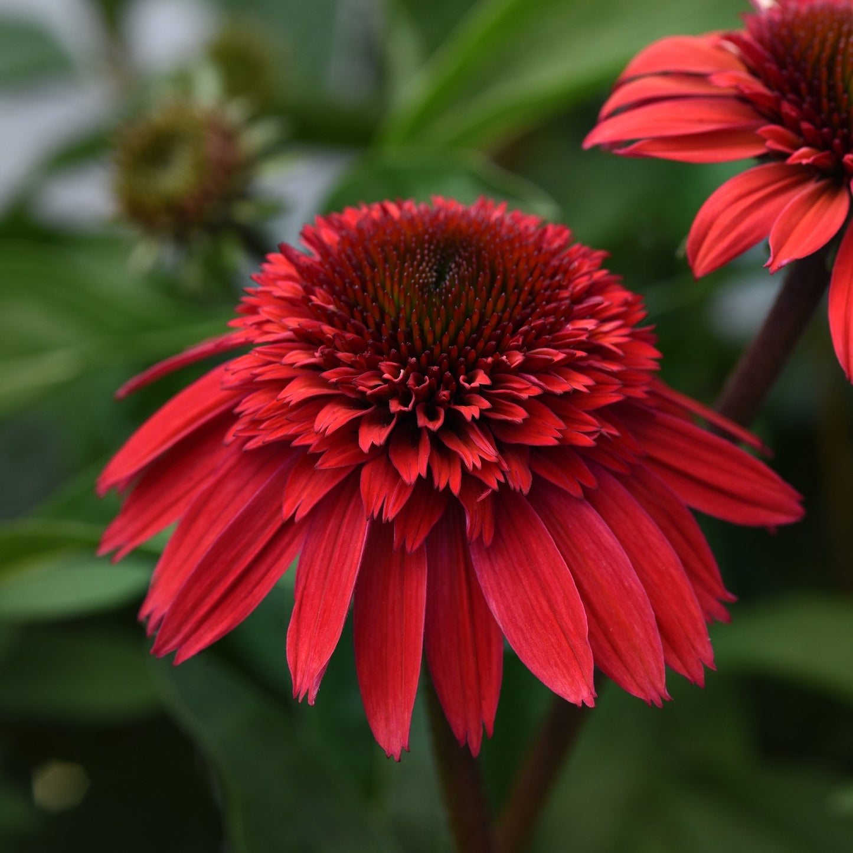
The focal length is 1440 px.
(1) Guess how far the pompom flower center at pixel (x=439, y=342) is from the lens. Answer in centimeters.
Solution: 18.2 cm
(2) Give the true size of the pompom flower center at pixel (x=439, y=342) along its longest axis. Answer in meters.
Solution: 0.052 m
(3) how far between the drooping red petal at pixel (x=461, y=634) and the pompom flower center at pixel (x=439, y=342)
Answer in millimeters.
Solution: 37 mm
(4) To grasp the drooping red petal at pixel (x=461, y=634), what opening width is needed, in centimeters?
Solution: 0.9 cm
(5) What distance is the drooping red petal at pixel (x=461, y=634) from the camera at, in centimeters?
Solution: 17.0 cm
